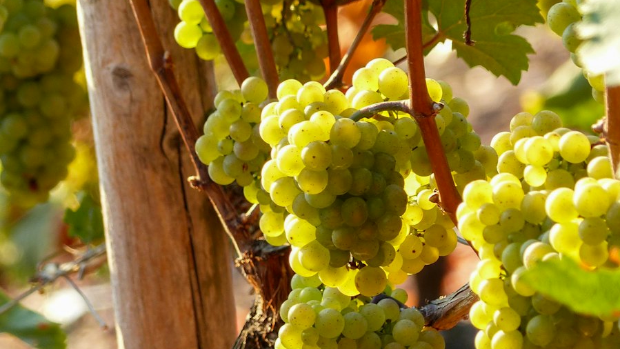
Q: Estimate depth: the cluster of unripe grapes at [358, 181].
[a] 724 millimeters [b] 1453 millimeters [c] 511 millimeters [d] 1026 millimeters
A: a
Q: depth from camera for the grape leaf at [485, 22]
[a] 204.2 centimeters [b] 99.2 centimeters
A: b
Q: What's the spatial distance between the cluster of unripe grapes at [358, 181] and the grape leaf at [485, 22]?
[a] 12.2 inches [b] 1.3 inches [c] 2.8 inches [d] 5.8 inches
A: a
